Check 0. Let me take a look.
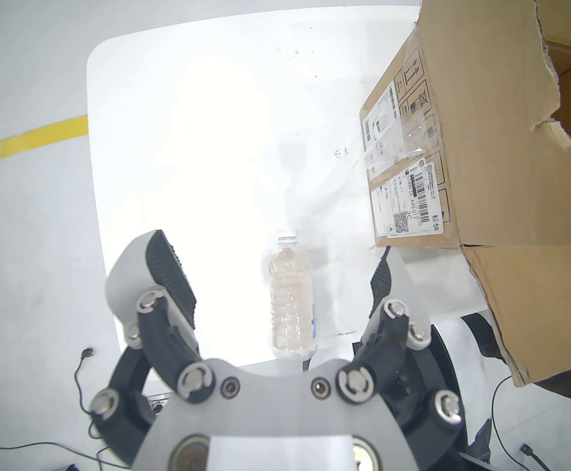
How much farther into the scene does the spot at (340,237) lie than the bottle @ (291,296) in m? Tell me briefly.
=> Just about 0.069 meters.
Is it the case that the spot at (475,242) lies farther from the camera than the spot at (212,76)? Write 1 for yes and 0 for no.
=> 0
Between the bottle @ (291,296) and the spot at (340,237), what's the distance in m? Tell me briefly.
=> That's roughly 0.135 meters.
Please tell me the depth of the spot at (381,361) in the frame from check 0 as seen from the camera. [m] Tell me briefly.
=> 0.065 meters or so.
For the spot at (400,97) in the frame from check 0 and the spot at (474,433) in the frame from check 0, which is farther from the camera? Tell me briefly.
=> It's the spot at (474,433) in the frame from check 0.
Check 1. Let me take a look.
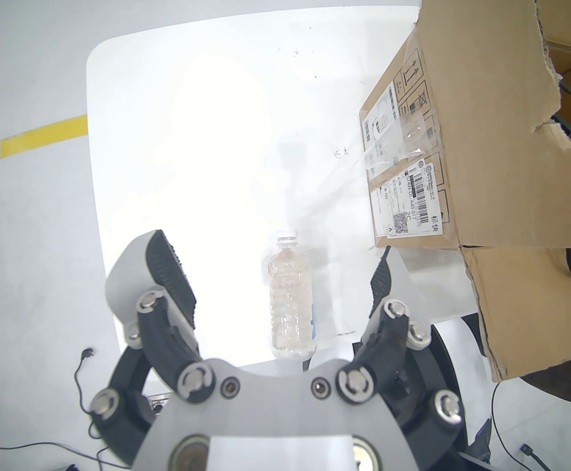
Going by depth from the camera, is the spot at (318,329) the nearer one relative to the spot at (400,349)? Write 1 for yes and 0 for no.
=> 0
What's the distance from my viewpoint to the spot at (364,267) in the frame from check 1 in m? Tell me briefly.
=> About 0.353 meters.
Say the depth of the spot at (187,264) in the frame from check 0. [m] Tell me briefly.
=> That's 0.338 meters.
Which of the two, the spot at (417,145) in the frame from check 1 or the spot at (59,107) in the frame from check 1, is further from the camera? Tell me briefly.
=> The spot at (59,107) in the frame from check 1, it's more distant.
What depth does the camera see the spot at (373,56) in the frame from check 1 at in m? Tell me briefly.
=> It's about 0.361 meters away.
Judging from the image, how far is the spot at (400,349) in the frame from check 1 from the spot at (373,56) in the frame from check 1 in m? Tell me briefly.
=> The distance is about 0.484 meters.
